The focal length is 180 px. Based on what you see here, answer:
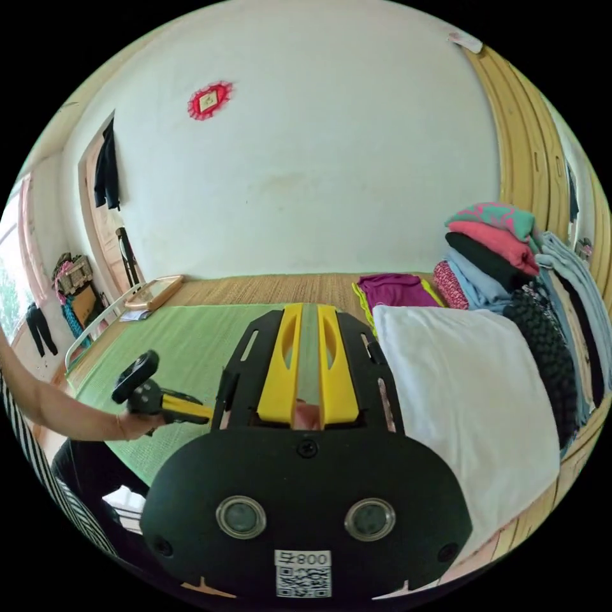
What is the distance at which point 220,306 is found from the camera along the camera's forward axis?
2.695 feet

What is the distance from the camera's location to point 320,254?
3.039 feet

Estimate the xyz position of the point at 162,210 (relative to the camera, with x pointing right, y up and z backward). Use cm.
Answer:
(-92.1, 64.5, -80.3)

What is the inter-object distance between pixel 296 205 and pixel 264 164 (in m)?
0.255

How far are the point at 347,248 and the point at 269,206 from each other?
44.7cm

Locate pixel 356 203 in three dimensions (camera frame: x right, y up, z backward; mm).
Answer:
(232, 509, -733)

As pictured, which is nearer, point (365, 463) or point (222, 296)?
point (365, 463)

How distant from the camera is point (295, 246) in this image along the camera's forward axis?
91.1cm

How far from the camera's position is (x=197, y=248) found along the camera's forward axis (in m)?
0.967

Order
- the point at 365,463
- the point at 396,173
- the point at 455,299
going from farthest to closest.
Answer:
the point at 455,299, the point at 396,173, the point at 365,463

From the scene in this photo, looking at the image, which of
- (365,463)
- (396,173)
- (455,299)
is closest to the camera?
(365,463)

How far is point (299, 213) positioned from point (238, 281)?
1.738 ft

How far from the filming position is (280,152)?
1.926ft

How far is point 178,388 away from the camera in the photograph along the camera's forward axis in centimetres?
45.0

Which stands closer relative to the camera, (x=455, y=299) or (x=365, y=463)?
(x=365, y=463)

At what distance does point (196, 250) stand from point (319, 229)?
0.779m

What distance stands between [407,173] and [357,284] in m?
0.581

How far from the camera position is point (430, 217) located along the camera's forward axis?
692 mm

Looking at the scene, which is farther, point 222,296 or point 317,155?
point 222,296

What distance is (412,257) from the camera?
86.4 centimetres

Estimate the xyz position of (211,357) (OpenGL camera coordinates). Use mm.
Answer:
(-336, -160, -570)

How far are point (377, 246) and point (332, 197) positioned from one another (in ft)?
1.107

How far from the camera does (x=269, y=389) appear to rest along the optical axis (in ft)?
0.221
